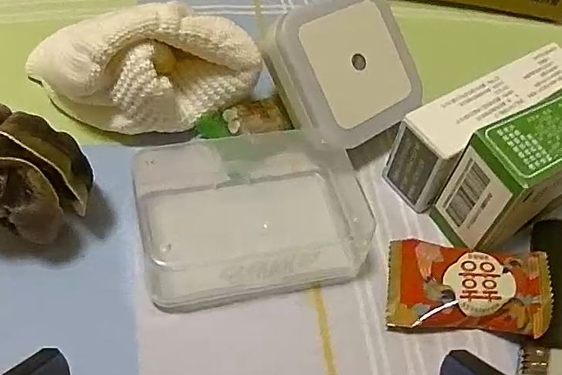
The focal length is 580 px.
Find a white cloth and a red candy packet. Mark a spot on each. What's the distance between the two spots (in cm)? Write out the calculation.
White cloth: at (157, 66), depth: about 23.5 cm
Red candy packet: at (437, 286), depth: about 21.7 cm
Difference across the image: about 14.4 cm
Depth difference = 23.5 - 21.7 = 1.8 cm
Distance = sqrt(difference across the image^2 + depth difference^2) = sqrt(14.4^2 + 1.8^2) = 14.5 cm
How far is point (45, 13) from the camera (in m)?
0.302
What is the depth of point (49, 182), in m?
0.192
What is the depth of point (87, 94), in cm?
23.4
